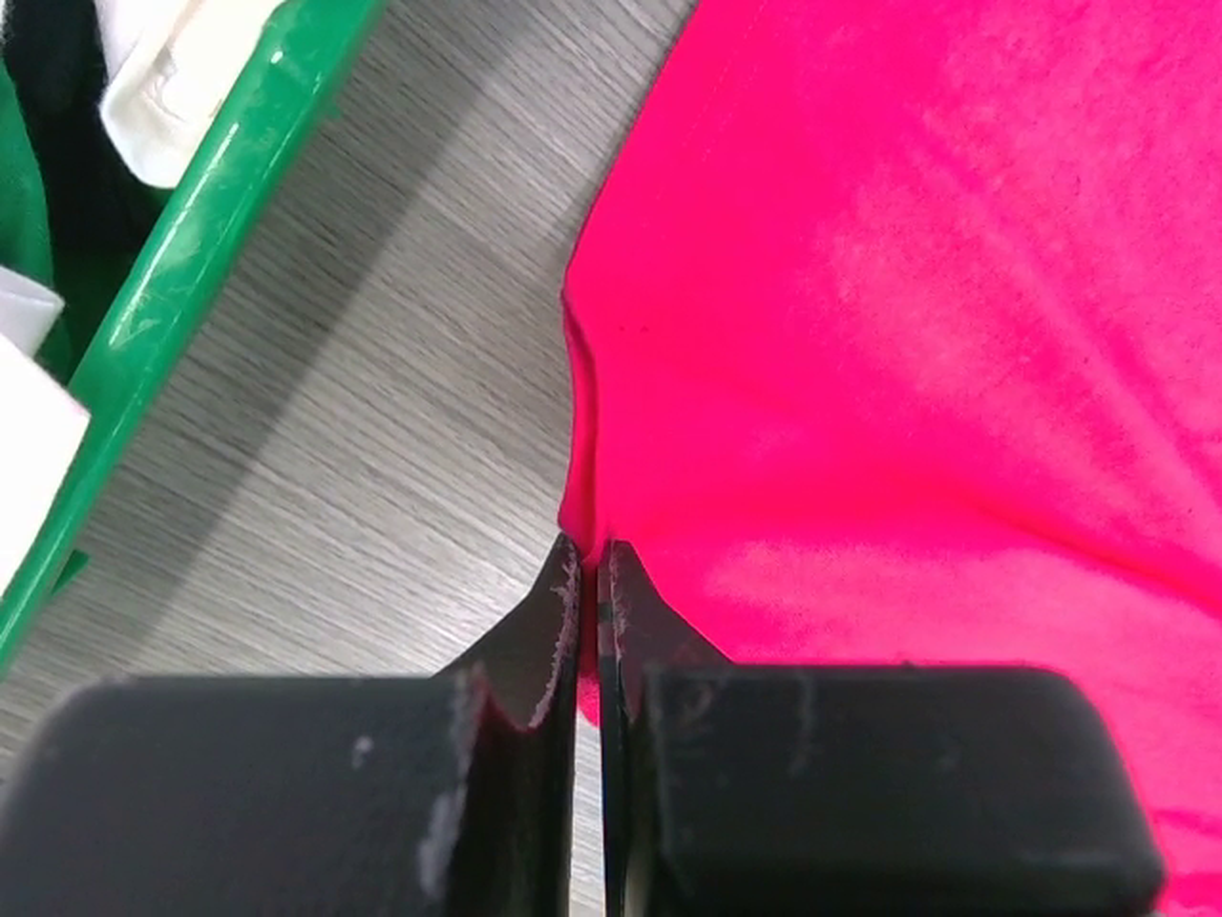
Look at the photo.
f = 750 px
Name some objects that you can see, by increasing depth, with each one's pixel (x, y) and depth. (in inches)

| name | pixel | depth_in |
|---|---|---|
| white cloth | [42, 426] | 4.6 |
| white cloth | [29, 310] | 4.8 |
| green plastic basket | [125, 327] | 4.8 |
| white cloth | [172, 63] | 5.2 |

